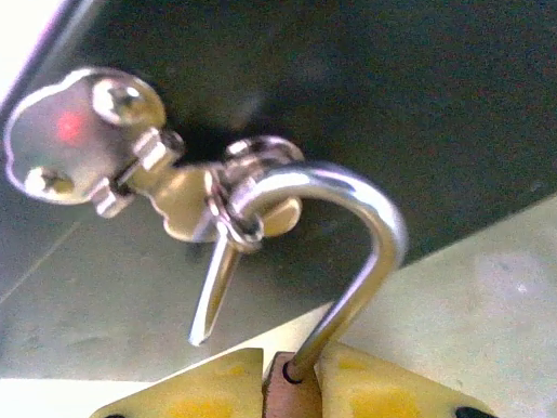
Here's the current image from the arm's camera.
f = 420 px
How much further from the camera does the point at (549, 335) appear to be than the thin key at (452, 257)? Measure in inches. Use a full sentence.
This image doesn't seem to have a thin key in it.
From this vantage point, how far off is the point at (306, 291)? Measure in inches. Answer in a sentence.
The camera's distance to the point at (306, 291) comes out to 3.8 inches.
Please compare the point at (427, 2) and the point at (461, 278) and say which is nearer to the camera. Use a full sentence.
Out of the point at (427, 2) and the point at (461, 278), closest to the camera is the point at (427, 2).
